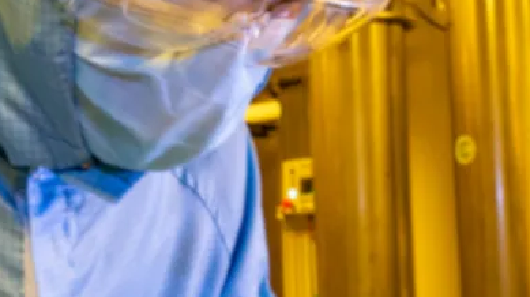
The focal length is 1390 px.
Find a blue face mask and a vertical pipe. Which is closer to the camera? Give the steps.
Blue face mask: pixel (157, 96), depth: about 121.7 cm
Vertical pipe: pixel (363, 233), depth: about 298.8 cm
Depths: 121.7 < 298.8
Closer to the camera: blue face mask
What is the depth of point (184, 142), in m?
1.27
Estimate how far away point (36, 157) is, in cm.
123.3
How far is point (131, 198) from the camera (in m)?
1.34
